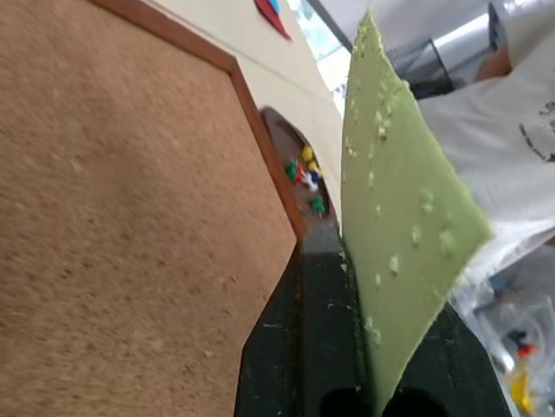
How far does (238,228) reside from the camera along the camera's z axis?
24.3 centimetres

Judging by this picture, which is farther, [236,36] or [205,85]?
[236,36]

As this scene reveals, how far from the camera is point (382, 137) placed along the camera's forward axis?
0.07m

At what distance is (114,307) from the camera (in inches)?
5.89

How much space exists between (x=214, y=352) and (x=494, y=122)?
2.795ft

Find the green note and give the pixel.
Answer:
(404, 213)

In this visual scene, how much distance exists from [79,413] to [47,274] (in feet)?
0.12

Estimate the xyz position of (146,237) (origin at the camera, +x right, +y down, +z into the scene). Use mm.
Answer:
(-46, 10, 177)

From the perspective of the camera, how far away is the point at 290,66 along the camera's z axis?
0.61 meters

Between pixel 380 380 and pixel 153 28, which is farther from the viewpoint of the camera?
pixel 153 28

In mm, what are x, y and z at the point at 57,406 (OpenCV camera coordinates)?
(-52, 47, 121)

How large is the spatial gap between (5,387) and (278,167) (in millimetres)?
236

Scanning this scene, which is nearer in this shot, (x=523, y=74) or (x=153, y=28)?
(x=153, y=28)

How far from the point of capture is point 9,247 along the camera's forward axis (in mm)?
127

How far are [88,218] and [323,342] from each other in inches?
4.44

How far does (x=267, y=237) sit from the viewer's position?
27.2cm

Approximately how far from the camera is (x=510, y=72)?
923mm

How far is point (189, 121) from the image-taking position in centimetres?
24.8

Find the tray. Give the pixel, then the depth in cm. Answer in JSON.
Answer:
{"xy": [294, 155], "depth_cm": 38.9}
